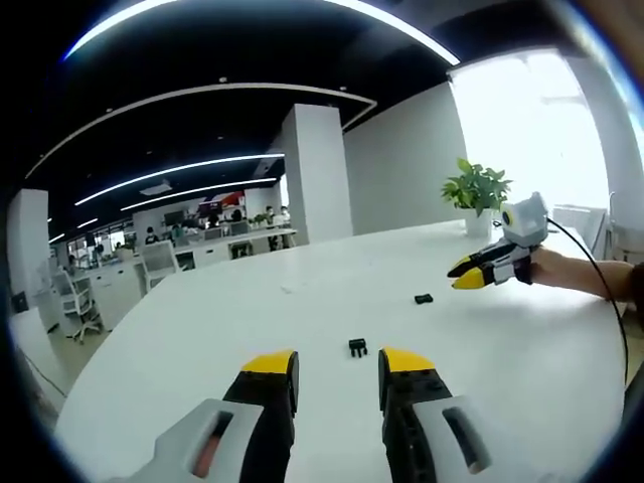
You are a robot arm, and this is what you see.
Depth of pixel (x=291, y=156) from the viewer in inches?
Roughly 116.3 in

Depth of pixel (x=373, y=365) from the viewer in inches?
Roughly 7.7 in

Depth of pixel (x=326, y=95) from the viewer in inches?
Roughly 97.8 in

Depth of pixel (x=247, y=393) from the viewer in inches?
Roughly 2.6 in

Depth of pixel (x=244, y=142) from the viewer in inches?
Roughly 136.9 in

Depth of pixel (x=439, y=337) from the viewer in inches?
Roughly 8.6 in

